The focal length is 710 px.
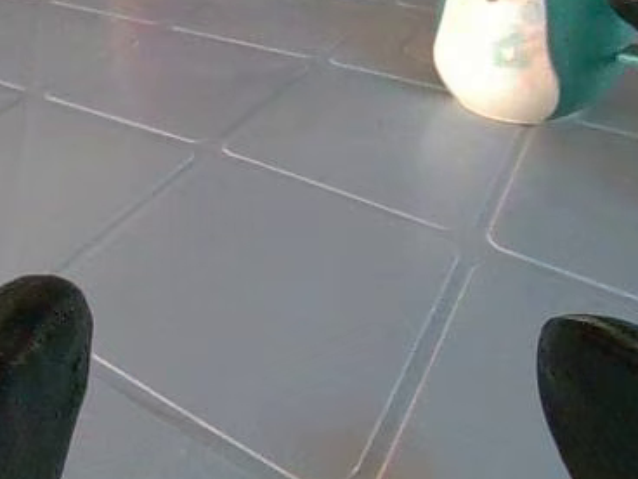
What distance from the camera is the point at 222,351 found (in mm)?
179

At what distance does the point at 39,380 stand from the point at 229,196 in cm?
16.9

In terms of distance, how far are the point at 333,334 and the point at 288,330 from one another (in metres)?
0.012

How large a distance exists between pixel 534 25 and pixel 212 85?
0.142 m

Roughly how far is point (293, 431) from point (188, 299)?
0.184ft

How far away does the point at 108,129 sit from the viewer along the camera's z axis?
11.38 inches

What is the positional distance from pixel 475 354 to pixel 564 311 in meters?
0.033

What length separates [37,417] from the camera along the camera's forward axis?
0.078m

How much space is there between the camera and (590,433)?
89 millimetres

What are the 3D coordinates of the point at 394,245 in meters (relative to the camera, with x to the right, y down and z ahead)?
(0.023, 0.002, 0.222)

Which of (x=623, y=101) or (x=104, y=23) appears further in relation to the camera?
(x=104, y=23)

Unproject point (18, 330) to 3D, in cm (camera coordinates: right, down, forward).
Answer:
(-3.4, 1.0, 7.8)

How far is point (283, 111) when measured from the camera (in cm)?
30.3

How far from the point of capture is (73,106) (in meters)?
0.308

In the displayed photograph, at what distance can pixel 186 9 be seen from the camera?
42.8 cm

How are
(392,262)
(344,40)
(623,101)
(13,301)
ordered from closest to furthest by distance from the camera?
(13,301) → (392,262) → (623,101) → (344,40)

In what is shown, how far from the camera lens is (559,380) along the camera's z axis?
0.098 meters

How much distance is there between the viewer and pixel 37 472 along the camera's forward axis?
7.8 centimetres

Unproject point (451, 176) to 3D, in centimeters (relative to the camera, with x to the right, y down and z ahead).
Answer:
(4.7, -2.3, 26.0)

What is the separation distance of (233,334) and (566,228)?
11.6cm

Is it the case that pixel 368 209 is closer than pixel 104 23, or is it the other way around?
pixel 368 209

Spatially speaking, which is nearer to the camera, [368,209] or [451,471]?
[451,471]

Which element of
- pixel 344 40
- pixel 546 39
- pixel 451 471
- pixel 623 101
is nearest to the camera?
pixel 451 471
